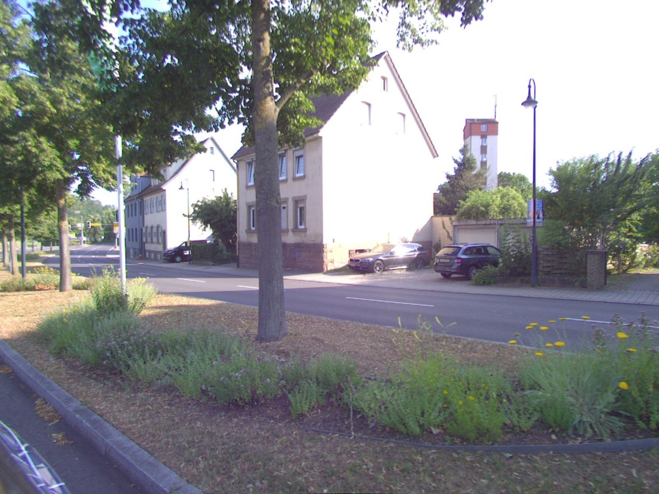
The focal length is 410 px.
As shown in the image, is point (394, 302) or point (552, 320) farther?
point (394, 302)

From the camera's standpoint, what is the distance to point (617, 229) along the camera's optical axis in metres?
15.5

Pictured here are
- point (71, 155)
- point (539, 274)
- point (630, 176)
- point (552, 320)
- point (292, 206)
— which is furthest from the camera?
point (292, 206)

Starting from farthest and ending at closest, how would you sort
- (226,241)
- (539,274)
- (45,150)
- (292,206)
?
(226,241) → (292,206) → (539,274) → (45,150)

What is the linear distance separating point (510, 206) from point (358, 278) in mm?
11051

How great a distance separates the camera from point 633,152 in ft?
53.6

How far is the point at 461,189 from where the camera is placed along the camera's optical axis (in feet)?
160

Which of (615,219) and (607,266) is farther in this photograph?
(615,219)

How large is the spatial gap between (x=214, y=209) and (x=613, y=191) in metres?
26.7

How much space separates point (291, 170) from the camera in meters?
23.3

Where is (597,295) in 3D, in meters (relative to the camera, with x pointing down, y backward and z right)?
(1.38, -11.64, 7.81)

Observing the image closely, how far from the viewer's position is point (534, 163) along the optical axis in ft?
43.9

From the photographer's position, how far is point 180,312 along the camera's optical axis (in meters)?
9.12

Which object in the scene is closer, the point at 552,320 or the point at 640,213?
the point at 552,320

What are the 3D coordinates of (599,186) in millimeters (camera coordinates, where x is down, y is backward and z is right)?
(-2386, -16179, 10966)

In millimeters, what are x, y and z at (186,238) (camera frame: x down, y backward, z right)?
(-772, -40476, -13759)

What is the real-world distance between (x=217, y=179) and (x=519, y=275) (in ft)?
112

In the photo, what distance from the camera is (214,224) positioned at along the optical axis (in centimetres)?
3358

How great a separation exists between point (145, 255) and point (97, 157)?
111ft

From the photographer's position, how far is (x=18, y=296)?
13.3m

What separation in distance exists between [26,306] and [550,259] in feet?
52.3

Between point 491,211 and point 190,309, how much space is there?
18.6m

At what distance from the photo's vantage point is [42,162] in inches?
462
